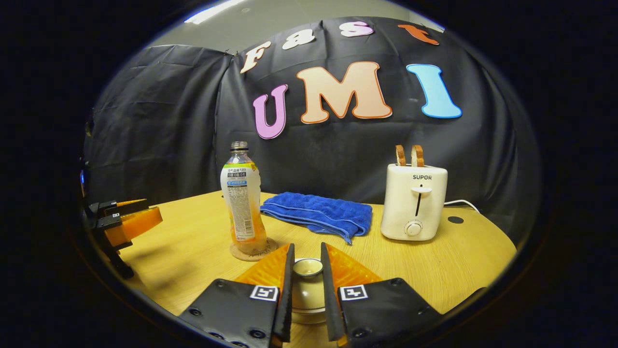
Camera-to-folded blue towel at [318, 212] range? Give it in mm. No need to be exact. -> 394
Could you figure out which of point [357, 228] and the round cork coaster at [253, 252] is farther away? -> point [357, 228]
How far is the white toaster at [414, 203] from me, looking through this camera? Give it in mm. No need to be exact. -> 244
